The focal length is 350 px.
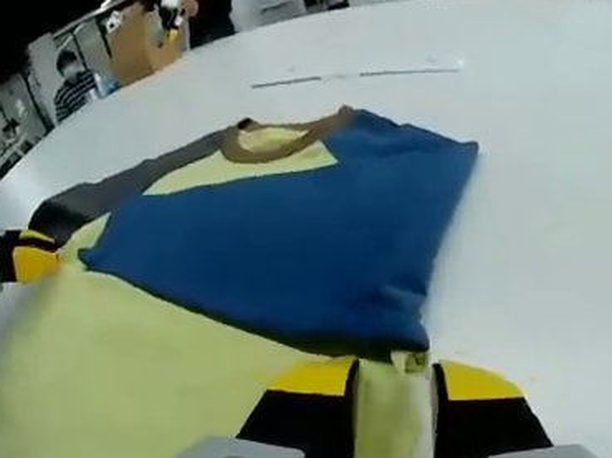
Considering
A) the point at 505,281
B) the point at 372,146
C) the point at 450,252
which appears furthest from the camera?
the point at 372,146

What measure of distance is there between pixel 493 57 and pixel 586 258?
0.303 meters

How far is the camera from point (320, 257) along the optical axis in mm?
176

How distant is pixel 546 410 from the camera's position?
0.295 ft

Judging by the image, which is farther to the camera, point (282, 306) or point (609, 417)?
point (282, 306)

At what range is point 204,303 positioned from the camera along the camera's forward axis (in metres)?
0.187

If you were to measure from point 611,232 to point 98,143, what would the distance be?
2.516ft

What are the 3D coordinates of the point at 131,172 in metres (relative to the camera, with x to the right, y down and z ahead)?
(-0.214, -0.061, 0.384)

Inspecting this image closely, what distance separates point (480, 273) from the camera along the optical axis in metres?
0.144

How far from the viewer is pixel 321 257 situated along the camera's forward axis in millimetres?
176

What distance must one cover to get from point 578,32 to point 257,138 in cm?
47.1

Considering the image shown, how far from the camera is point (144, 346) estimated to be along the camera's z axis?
0.180 m

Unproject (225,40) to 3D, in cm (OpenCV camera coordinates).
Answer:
(-30.8, -62.8, 106.4)

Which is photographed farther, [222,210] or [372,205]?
[222,210]

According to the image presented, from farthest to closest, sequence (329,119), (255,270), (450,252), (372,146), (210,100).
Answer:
(210,100)
(329,119)
(372,146)
(255,270)
(450,252)

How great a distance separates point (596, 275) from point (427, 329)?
0.082 m

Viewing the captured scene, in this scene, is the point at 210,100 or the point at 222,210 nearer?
the point at 222,210

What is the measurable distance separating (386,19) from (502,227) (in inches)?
24.63

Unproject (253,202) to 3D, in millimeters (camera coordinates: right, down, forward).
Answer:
(-36, -17, 236)

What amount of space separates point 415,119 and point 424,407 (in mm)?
222

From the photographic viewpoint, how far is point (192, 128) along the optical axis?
426mm

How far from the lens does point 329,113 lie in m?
0.322

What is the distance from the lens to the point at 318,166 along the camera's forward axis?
0.803ft
